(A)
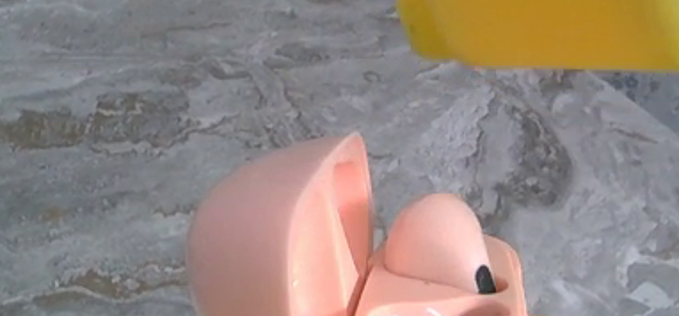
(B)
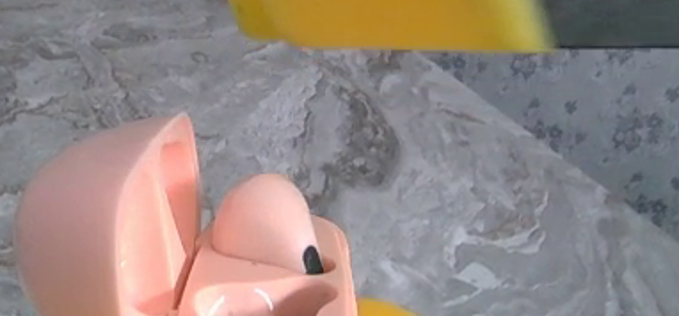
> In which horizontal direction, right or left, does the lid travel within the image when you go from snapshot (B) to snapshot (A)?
Right.
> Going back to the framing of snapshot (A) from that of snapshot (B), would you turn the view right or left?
Left.
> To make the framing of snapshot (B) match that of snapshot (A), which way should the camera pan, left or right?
Left.
